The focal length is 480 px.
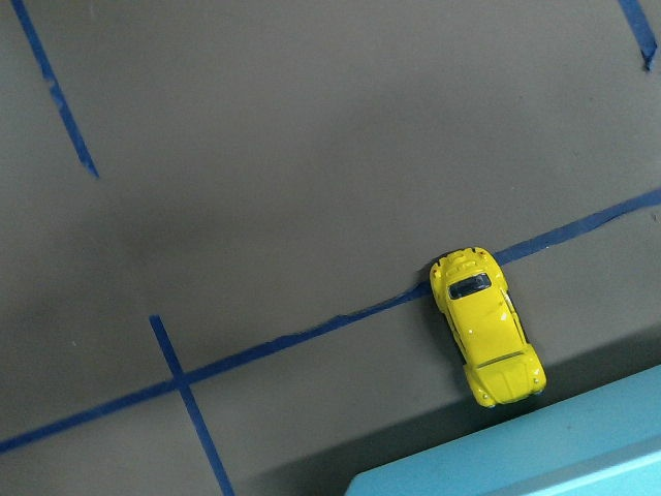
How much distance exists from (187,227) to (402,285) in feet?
0.555

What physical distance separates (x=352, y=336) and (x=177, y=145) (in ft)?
0.643

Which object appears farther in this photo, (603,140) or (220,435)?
(220,435)

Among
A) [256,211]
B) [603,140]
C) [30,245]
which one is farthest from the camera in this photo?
[30,245]

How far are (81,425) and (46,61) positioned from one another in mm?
299

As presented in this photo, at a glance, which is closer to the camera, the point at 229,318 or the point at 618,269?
the point at 618,269

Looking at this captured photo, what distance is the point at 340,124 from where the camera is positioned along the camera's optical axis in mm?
339

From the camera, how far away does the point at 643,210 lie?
1.002 ft

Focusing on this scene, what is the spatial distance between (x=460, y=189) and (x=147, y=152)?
237 mm

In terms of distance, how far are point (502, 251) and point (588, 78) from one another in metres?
0.123

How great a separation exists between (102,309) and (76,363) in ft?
0.175

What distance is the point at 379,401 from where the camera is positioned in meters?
0.350

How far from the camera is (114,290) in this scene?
15.15 inches

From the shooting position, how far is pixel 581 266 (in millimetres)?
315

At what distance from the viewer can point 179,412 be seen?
1.253 feet

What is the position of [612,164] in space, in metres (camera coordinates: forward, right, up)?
(0.307, 0.181, 0.053)

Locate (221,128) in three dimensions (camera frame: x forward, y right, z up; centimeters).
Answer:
(35.6, -8.2, 8.8)

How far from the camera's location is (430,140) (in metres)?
0.328

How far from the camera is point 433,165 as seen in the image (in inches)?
12.95

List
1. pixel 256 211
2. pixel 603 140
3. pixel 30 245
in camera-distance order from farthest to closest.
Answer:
pixel 30 245 > pixel 256 211 > pixel 603 140

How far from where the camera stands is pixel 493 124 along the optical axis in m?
0.319

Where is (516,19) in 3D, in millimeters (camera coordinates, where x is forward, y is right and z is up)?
(311, 121, 148)

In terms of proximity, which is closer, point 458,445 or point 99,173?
point 458,445
